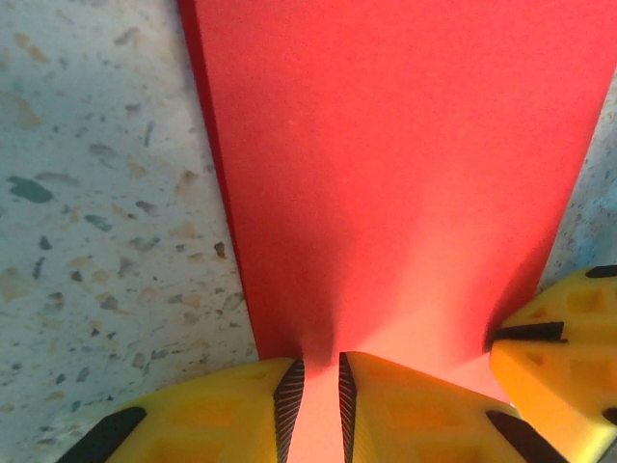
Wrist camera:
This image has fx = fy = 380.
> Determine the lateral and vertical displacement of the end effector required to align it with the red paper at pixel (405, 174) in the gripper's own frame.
20 mm right; 46 mm up
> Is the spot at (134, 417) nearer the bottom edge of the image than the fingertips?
yes
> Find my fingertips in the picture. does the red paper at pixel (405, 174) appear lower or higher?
higher
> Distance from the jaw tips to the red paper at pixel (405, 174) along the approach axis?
12 mm
